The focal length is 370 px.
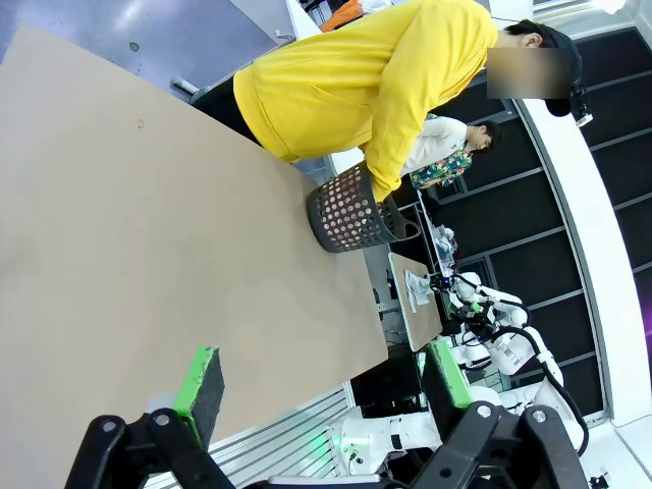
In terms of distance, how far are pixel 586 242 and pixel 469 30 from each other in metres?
3.94

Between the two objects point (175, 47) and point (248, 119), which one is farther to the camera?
point (175, 47)

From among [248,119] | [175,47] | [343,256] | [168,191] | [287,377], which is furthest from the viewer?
[175,47]

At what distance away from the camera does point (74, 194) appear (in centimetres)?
38.2

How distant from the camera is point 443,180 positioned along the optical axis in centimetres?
308.5

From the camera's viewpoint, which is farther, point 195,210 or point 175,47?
point 175,47

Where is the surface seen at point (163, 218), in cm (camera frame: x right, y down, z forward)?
(-24.2, -4.7, 51.8)

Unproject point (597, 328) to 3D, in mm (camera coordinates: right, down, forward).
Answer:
(3247, 935, 3496)

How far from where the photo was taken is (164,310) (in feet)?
1.54

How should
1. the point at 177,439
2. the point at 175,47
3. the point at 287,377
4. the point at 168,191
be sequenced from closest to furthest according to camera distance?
the point at 177,439
the point at 168,191
the point at 287,377
the point at 175,47

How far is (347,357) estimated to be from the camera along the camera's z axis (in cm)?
94.0

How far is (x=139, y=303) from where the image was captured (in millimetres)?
434

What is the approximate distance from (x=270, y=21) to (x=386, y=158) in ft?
9.60

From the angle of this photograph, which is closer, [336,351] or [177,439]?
[177,439]

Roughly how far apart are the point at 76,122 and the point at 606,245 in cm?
474.4

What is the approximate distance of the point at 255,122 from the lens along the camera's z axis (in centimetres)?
88.5

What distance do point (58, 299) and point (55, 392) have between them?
0.10m

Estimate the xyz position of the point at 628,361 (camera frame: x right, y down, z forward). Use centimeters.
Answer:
(357.4, 131.0, 316.1)

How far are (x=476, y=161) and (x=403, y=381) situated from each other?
11.238ft

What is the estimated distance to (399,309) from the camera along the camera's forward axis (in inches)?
83.25

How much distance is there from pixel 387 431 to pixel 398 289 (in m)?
1.11

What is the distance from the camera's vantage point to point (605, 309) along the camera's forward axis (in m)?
3.40

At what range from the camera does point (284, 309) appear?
74.6 centimetres
